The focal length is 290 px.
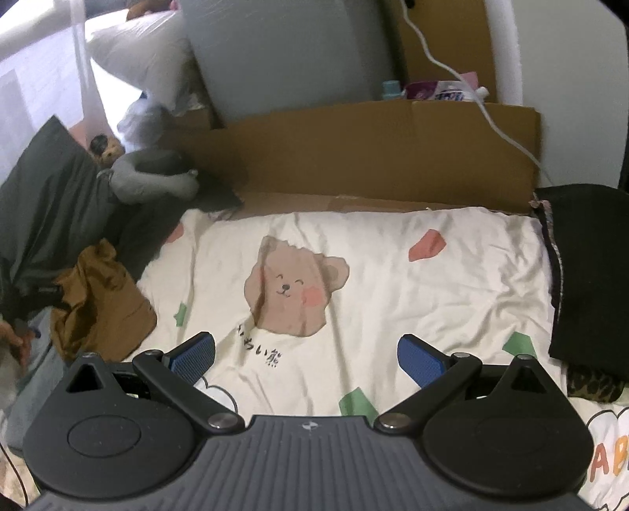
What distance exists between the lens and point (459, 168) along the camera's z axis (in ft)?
1.575

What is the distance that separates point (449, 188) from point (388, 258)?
21.6 cm

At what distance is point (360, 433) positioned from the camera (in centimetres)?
5.4

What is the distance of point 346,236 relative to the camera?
1.740ft

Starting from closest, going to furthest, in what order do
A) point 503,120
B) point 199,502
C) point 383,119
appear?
point 199,502 → point 503,120 → point 383,119

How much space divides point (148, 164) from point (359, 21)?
70.0 cm

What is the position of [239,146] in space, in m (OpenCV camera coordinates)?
(-0.206, -0.338, 0.752)

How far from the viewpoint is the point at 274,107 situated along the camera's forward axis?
64.5cm

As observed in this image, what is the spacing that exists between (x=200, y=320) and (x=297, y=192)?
440mm

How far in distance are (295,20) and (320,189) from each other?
0.425 meters

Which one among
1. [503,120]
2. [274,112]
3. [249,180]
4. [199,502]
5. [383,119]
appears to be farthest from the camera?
[249,180]

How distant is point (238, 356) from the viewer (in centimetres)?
39.3

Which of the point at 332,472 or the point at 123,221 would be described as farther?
the point at 123,221

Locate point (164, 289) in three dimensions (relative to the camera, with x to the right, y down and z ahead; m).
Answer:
(-0.303, 0.046, 0.544)

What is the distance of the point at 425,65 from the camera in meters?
0.603

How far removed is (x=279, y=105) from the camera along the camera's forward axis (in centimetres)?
63.7

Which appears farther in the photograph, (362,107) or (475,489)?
(362,107)

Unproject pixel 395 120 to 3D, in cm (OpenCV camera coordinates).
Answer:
(15.5, -27.8, 49.1)

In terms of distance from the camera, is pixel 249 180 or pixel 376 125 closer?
pixel 376 125

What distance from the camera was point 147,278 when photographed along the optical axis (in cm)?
58.8

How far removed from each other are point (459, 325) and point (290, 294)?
25.7 centimetres

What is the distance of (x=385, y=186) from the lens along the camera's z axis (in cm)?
60.8

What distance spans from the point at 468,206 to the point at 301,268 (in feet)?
1.174
